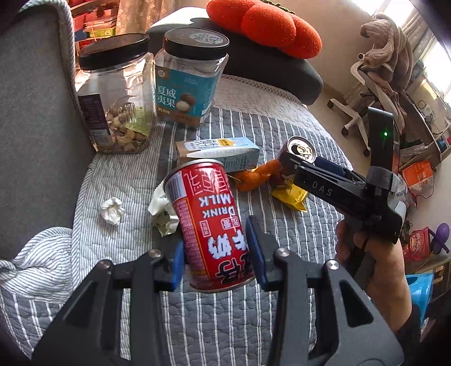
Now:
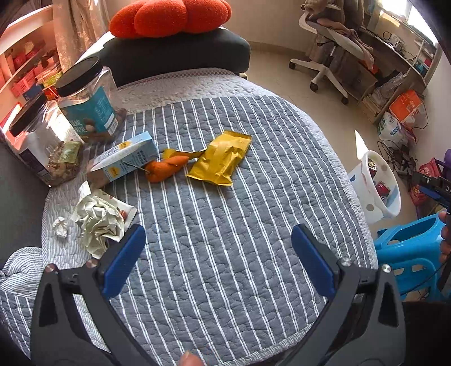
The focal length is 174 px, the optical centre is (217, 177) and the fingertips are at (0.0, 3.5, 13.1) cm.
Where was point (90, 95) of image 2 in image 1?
[212, 74]
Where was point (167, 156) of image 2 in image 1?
[259, 169]
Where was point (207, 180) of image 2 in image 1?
[287, 203]
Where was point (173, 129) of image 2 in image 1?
[261, 143]
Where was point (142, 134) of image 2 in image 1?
[244, 139]
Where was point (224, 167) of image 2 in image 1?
[302, 195]
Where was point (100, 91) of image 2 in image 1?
[218, 74]
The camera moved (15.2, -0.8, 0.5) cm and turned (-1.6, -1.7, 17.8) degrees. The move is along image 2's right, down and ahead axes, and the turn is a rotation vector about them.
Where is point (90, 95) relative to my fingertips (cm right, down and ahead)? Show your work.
Match in image 1: (212, 74)
Lens distortion: too large to triangulate
Depth ≈ 19.1 cm
Right of the camera ≈ -19.5 cm
Down from the camera ≈ -12.6 cm
From the fingertips = (right, down, depth) − fingertips = (-19.5, -12.6, 19.1) − (0.0, 3.5, 13.1) = (-19.5, -16.1, 6.0) cm
Is that point where the fingertips would close? no
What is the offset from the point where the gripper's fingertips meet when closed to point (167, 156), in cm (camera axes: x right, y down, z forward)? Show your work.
Match in image 1: (259, 169)
Lens distortion: small
Corrected for the turn = (259, 169) rotated by (1.6, 1.7, -17.8) degrees = (259, 151)
Parallax in x = 259 − 167 = 92 px
Pixels from centre = 259 − 217 = 42 px
Depth = (focal length × move right − pixels from centre × move ahead) / parallax = (174 × 15.2 − 42 × 0.5) / 92 = (2644.8 − 21) / 92 = 2623.8 / 92 = 28.5 cm
Right of the camera ≈ -8.6 cm
Down from the camera ≈ -3.6 cm
From the fingertips = (right, down, depth) − fingertips = (-8.6, -3.6, 28.5) − (0.0, 3.5, 13.1) = (-8.6, -7.1, 15.4) cm
Is that point where the fingertips would close? no
